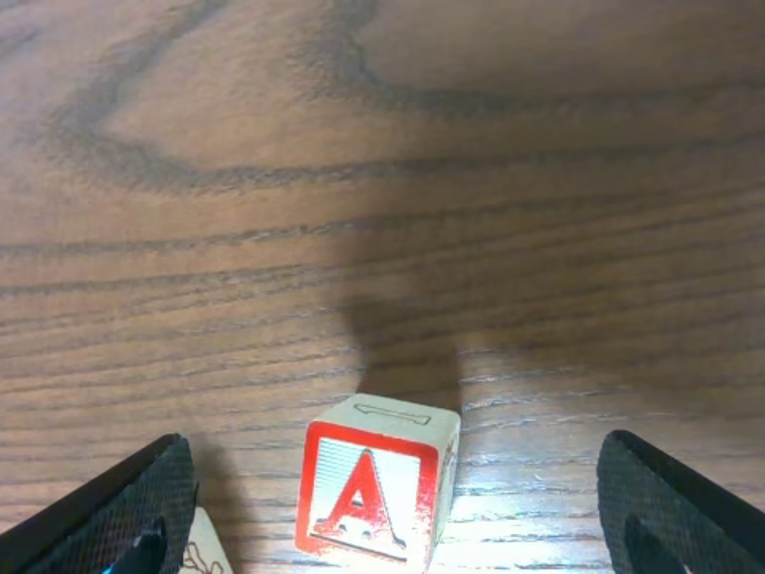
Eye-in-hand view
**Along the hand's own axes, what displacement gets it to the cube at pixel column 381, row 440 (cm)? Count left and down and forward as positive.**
(0.1, 0.0, 0.9)

